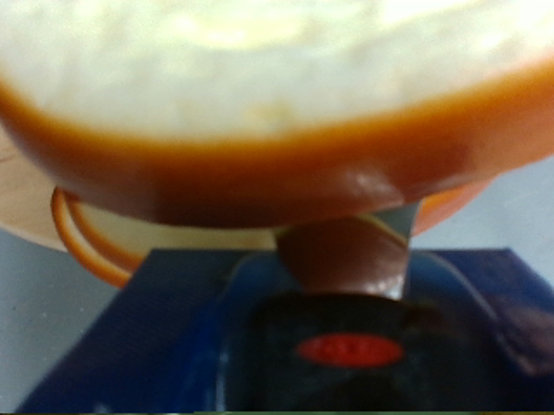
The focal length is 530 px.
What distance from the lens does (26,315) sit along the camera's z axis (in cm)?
14.7

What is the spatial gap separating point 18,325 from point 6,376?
13 millimetres

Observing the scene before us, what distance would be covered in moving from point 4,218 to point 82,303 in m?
0.030

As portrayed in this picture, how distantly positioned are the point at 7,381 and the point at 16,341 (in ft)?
0.035

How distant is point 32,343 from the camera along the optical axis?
145 millimetres

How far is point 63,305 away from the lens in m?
0.147

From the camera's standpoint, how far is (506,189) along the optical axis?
0.489 feet

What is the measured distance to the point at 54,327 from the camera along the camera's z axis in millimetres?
145

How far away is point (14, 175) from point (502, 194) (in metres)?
0.132

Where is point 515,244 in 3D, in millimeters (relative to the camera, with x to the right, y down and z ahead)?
(63, 11, 147)

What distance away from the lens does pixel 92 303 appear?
0.479 feet

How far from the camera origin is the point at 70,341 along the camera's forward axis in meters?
0.145

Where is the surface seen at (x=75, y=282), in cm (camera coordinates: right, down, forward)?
(-5.8, 2.1, 14.8)

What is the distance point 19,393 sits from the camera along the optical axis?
14.3 cm

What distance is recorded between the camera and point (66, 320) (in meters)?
0.146

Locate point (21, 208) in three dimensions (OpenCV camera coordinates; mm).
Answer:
(-68, 0, 137)

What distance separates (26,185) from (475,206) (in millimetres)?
121

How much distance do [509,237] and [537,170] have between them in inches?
0.84
